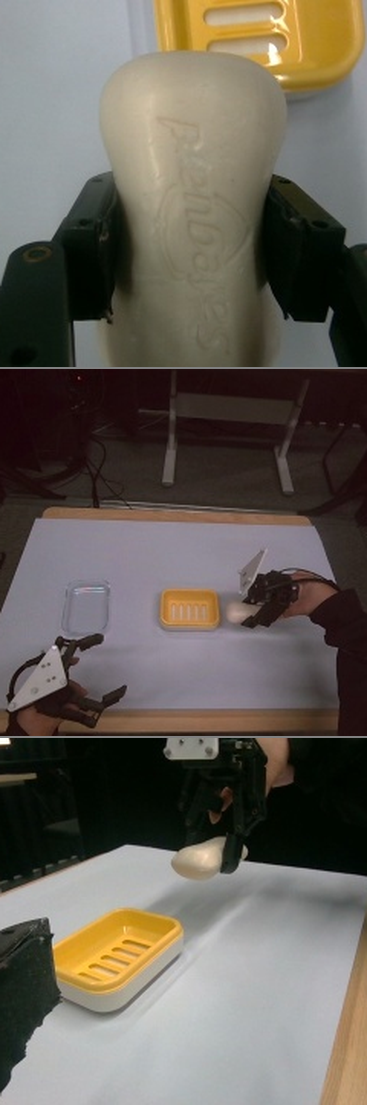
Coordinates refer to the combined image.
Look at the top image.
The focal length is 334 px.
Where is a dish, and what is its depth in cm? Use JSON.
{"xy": [259, 35], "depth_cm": 17.6}
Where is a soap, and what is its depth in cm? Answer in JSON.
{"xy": [194, 213], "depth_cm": 6.9}
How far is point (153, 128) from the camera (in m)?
0.069
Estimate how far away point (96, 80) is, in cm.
18.7
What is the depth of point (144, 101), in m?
0.070
